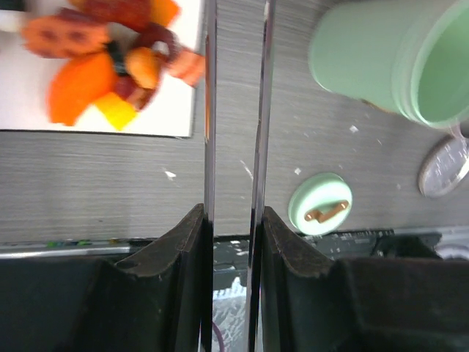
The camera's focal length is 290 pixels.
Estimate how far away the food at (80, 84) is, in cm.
26.9
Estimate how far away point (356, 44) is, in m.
0.28
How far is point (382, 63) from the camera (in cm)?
25.2
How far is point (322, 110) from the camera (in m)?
0.40
